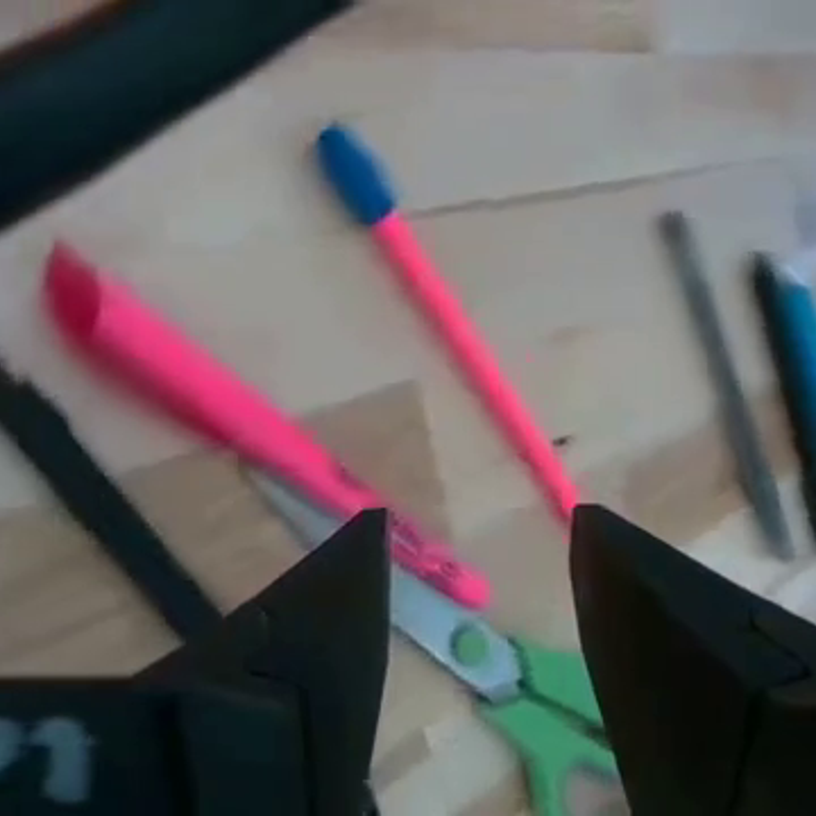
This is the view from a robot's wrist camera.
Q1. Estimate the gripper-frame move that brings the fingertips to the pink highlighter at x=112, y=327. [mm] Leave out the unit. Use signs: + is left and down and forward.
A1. (+72, -22, +45)

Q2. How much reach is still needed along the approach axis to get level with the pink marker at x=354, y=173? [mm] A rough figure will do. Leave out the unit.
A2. 95

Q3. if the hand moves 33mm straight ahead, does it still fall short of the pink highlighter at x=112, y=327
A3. yep

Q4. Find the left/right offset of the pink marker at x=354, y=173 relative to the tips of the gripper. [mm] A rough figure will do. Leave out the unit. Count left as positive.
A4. +27

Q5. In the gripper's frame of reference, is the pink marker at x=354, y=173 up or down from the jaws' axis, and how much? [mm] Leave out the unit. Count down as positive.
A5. -50

